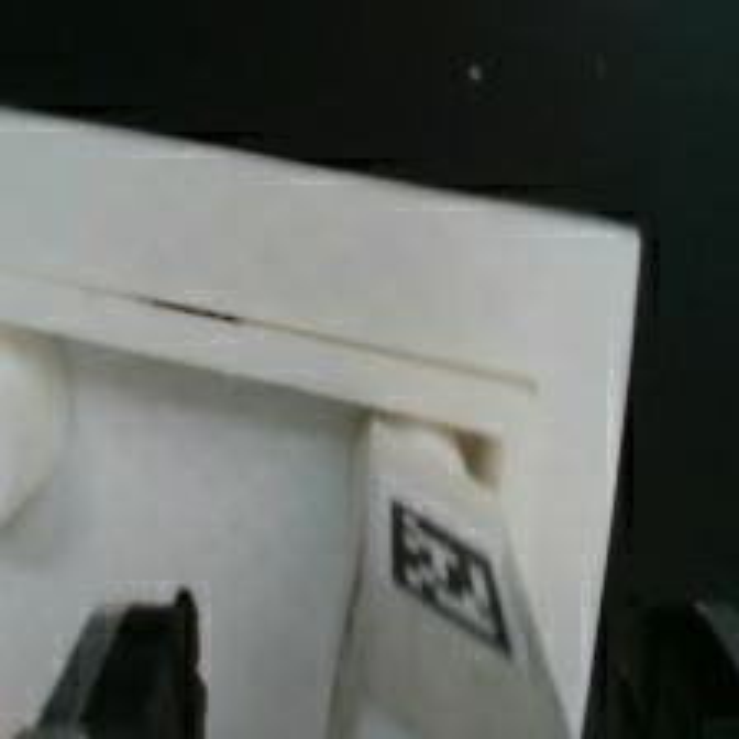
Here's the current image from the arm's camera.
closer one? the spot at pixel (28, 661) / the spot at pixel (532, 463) spot at pixel (532, 463)
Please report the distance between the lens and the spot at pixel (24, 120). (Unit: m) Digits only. 0.117
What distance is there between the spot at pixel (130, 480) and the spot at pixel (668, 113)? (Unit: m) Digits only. 0.159
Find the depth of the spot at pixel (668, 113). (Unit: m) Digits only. 0.139
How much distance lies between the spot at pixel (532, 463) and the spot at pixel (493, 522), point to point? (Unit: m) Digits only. 0.016
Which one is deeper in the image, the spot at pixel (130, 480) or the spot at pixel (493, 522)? spot at pixel (130, 480)
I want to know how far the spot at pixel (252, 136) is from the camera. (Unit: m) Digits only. 0.142
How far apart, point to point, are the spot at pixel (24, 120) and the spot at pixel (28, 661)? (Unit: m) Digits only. 0.096
